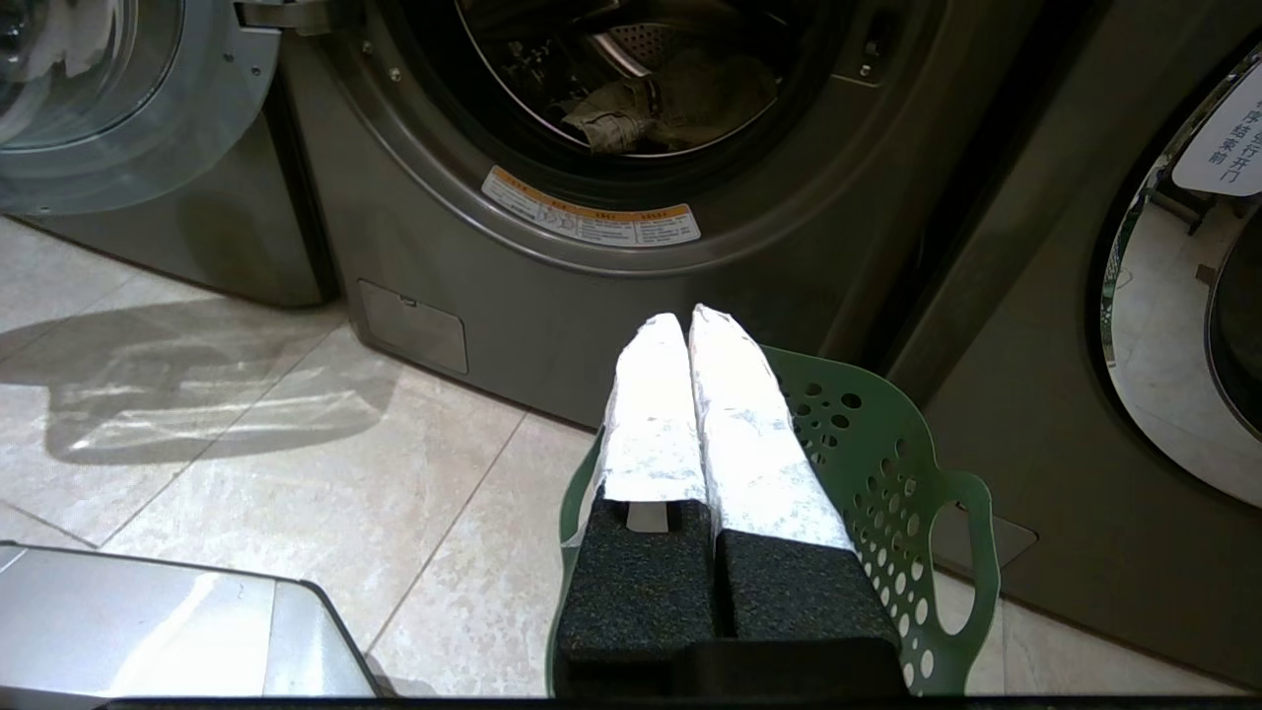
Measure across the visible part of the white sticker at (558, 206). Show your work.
Physical size ~ 25.2 cm
Opposite edges: (482, 191), (699, 236)
Size in the image = sqrt((699 - 482)**2 + (236 - 191)**2) = 222 px
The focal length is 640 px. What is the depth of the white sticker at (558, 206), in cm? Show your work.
Depth = focal length * physical size / size in the image = 640 * 25.2 / 222 = 72.6 cm
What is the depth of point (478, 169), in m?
0.707
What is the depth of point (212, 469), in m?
0.807
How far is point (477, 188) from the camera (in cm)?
71.7
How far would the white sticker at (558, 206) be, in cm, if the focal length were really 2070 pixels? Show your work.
Depth = focal length * physical size / size in the image = 2070 * 25.2 / 222 = 235.0 cm
